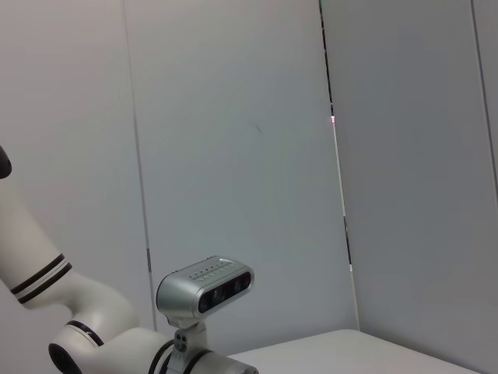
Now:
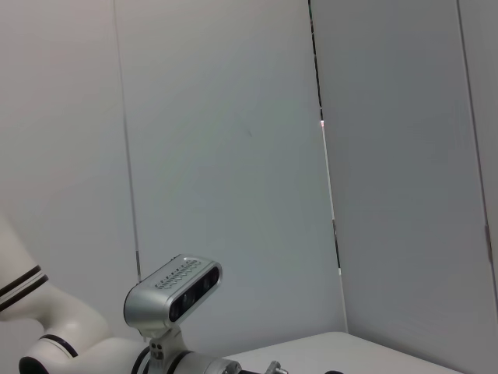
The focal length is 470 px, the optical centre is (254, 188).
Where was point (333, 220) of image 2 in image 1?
[344, 217]
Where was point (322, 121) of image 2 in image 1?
[333, 117]
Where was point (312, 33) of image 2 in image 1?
[322, 29]
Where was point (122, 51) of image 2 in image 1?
[132, 50]
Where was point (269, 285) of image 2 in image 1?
[280, 283]
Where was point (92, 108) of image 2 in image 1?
[102, 107]
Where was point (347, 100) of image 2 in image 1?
[358, 96]
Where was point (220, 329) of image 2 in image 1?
[231, 327]
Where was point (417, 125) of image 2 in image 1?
[429, 121]
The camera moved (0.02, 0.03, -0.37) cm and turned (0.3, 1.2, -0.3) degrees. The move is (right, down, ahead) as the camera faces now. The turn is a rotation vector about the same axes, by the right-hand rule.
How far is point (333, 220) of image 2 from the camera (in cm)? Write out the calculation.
Same point in image 1: (344, 217)
Lens distortion: small
With the camera's turn undone = (344, 217) rotated by (-0.3, -1.2, 0.3) degrees = (334, 220)
Shift in x = 334 - 333 = 1 px, too small to triangulate
Depth by eye: about 98.7 cm
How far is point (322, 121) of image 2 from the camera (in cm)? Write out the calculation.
Same point in image 1: (333, 117)
Lens distortion: small
With the camera's turn undone = (333, 117) rotated by (-0.3, -1.2, 0.3) degrees = (323, 120)
Shift in x = 323 - 322 = 1 px, too small to triangulate
Depth by eye: about 99.4 cm
